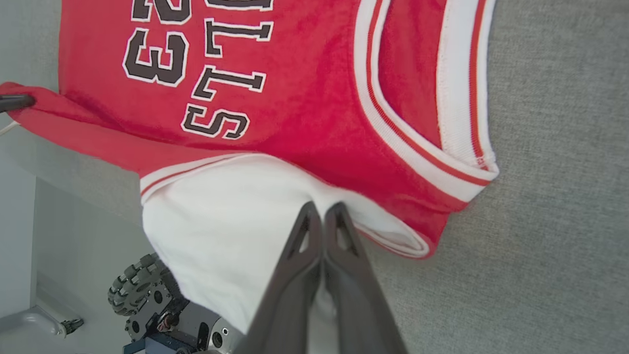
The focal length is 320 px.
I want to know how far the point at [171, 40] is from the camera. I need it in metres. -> 0.252 metres
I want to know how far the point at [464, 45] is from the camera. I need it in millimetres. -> 155 millimetres
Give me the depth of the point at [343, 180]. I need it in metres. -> 0.192 metres
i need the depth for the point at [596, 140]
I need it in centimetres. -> 13.6 centimetres
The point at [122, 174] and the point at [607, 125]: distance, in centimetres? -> 38.2 centimetres
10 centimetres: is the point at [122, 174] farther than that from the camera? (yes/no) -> Yes
